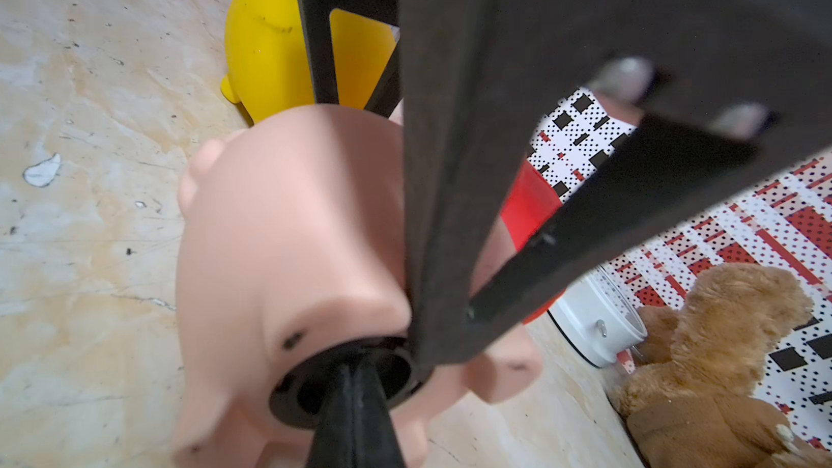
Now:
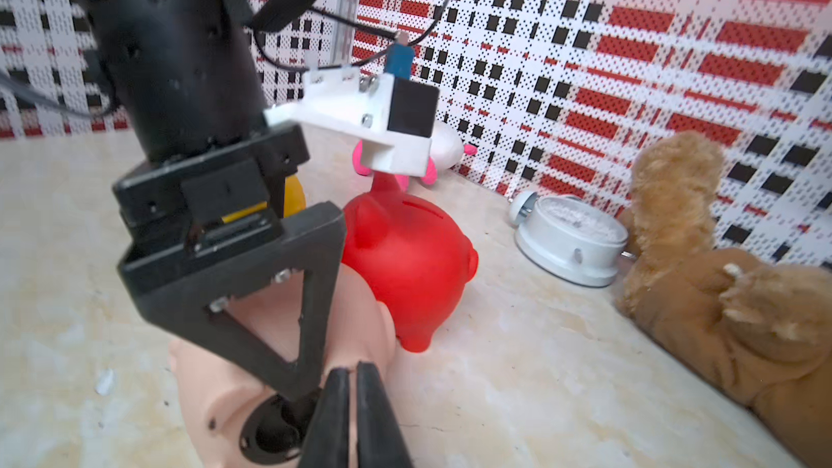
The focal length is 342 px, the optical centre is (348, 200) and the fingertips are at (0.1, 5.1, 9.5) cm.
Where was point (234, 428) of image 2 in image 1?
[301, 355]
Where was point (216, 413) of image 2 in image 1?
[312, 325]
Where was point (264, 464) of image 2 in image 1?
[281, 421]
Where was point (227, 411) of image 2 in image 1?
[333, 330]
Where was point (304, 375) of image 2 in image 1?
[469, 345]
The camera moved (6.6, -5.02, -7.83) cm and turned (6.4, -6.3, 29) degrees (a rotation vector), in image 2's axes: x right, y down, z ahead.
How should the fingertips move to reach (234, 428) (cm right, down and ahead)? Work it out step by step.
Same point in image 1: (301, 355)
Lens distortion: small
Without the rotation = (301, 355) rotated by (-6.4, 6.3, -29) degrees = (432, 397)
Disparity in x = 432 - 234 = 198 px
Pixels from centre = 432 - 348 = 84 px
Depth = (focal length × move right - pixels from centre × move ahead) / disparity = (342 × 6.6 - 84 × (-7.83)) / 198 = (2257.2 - (-657.72)) / 198 = 2914.92 / 198 = 14.7 cm
Right of the camera ≈ -4.9 cm
Down from the camera ≈ 9.1 cm
From the fingertips = (right, down, depth) - fingertips = (-4.9, 9.1, 14.7) - (0.1, 5.1, 9.5) = (-5.0, 4.0, 5.2) cm
Between the fingers? no
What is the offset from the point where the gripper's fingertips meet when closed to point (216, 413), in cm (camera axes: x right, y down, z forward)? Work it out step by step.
Same point in image 1: (312, 325)
Lens distortion: small
Without the rotation = (312, 325) rotated by (-6.4, 6.3, -29) degrees = (426, 362)
Disparity in x = 426 - 216 = 210 px
Pixels from centre = 426 - 348 = 78 px
Depth = (focal length × move right - pixels from centre × move ahead) / disparity = (342 × 6.6 - 78 × (-7.83)) / 210 = (2257.2 - (-610.74)) / 210 = 2867.94 / 210 = 13.7 cm
Right of the camera ≈ -5.3 cm
Down from the camera ≈ 8.0 cm
From the fingertips = (right, down, depth) - fingertips = (-5.3, 8.0, 13.7) - (0.1, 5.1, 9.5) = (-5.4, 2.9, 4.2) cm
Between the fingers? no
